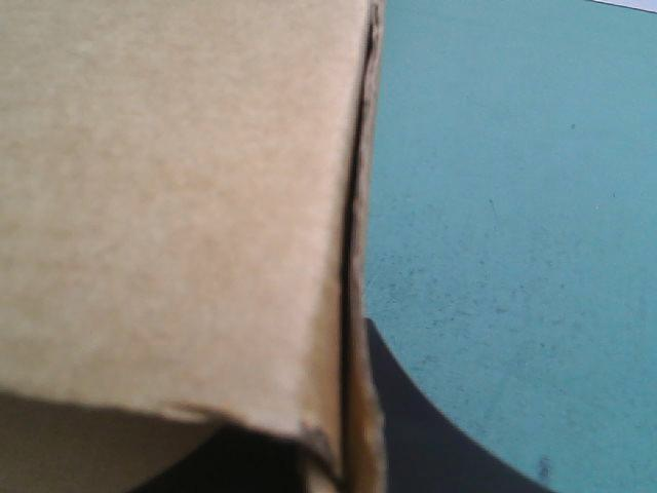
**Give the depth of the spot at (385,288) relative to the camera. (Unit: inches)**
11.1

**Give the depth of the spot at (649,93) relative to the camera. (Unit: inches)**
14.3

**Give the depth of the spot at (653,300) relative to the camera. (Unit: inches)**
11.1

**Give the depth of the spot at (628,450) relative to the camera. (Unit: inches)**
9.5

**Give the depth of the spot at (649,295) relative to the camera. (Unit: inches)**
11.1

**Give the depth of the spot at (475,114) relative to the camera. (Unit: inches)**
13.7

